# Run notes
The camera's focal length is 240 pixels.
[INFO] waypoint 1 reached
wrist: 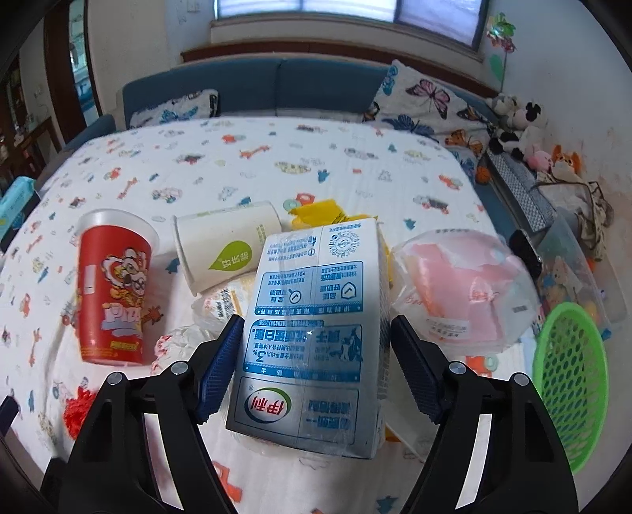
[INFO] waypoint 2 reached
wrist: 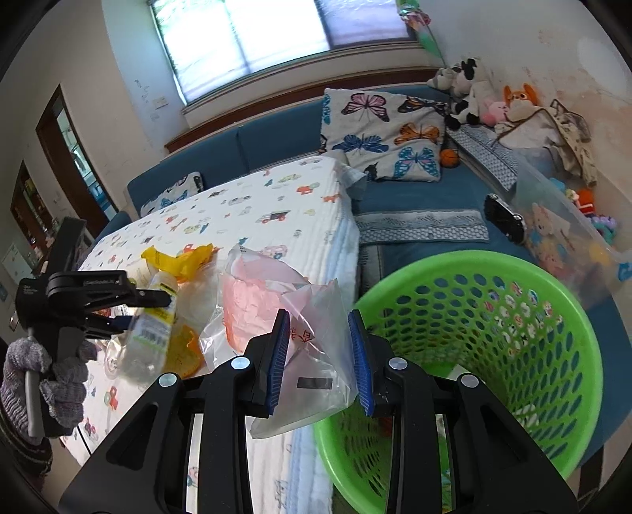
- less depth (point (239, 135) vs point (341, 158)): point (341, 158)
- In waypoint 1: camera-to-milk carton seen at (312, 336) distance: 0.095 m
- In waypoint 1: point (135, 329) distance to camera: 0.140 m
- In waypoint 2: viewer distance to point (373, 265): 0.665 m
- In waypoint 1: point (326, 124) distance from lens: 0.423 m
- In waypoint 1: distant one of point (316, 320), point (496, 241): point (496, 241)
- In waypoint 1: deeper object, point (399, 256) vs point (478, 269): point (399, 256)
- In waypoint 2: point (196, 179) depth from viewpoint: 1.288 m
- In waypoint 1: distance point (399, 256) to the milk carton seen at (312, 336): 0.134 m
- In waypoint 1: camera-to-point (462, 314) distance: 0.165 m
